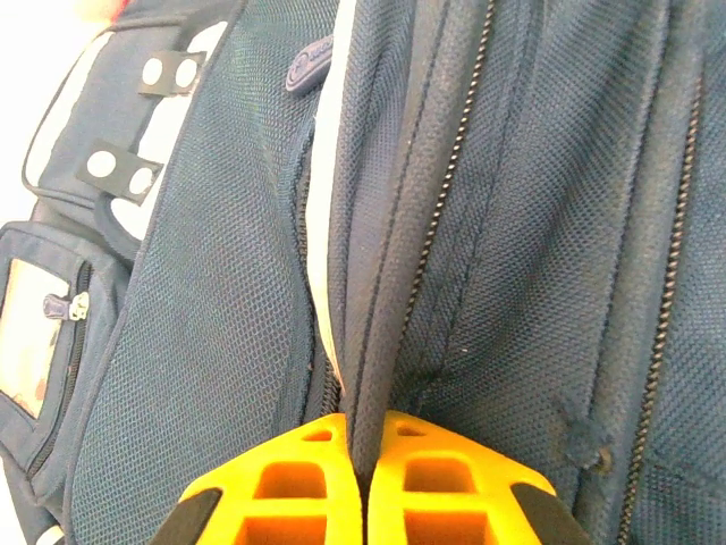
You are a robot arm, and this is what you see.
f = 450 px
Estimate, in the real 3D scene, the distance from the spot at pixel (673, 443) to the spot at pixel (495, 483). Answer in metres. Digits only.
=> 0.05
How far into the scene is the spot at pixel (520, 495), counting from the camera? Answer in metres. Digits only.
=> 0.06
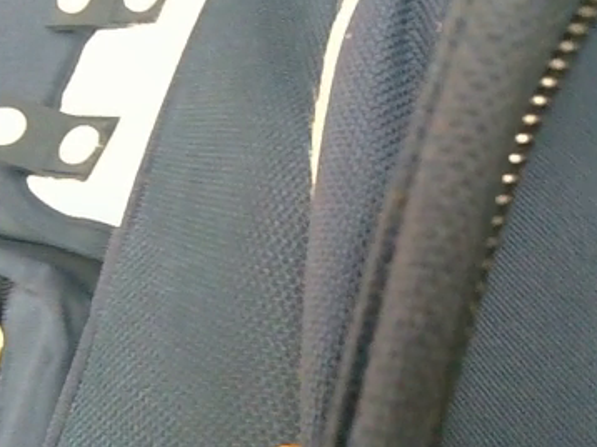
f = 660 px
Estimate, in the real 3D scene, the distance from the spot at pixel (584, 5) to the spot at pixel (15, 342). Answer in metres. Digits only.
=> 0.19
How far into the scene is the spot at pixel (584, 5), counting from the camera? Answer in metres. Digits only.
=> 0.06
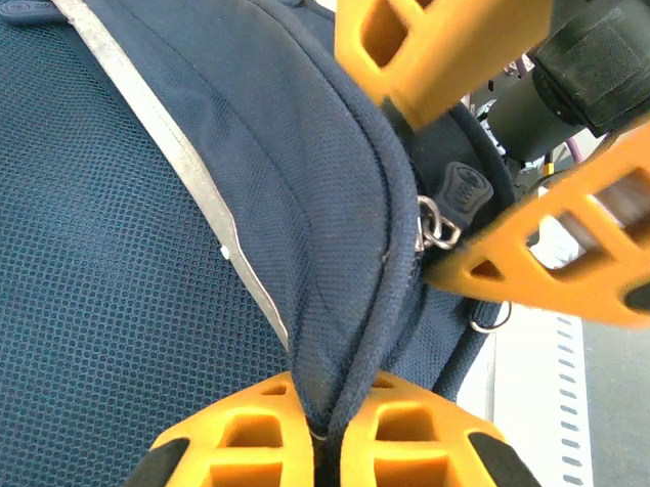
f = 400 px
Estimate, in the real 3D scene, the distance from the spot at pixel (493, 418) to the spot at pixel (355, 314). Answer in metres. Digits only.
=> 0.24
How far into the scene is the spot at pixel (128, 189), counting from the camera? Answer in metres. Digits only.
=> 0.16
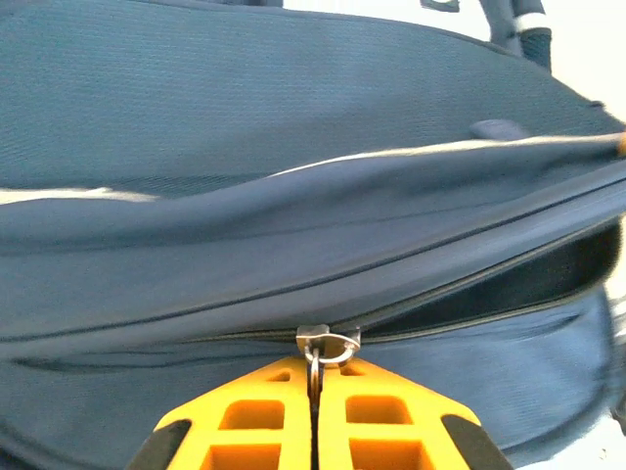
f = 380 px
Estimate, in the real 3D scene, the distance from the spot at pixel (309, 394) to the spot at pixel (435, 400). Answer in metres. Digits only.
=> 0.02
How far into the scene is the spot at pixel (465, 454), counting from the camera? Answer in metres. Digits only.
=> 0.05
